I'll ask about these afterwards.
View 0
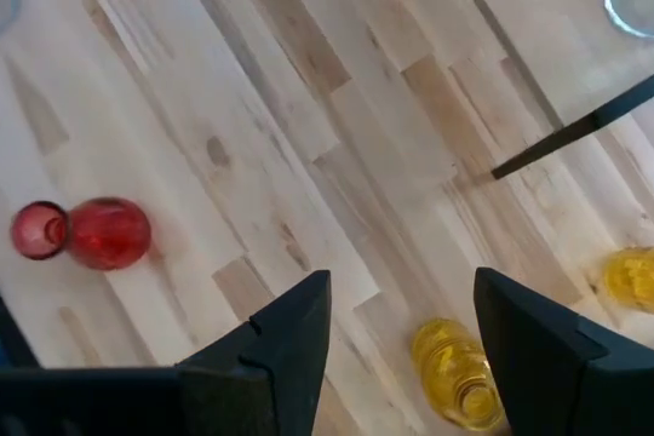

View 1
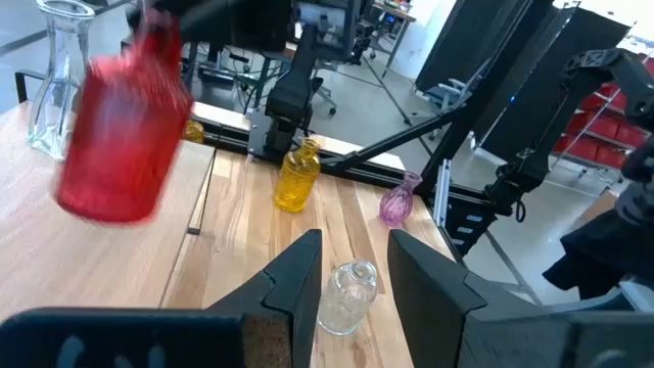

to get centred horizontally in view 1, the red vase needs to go right.
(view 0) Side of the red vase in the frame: left.
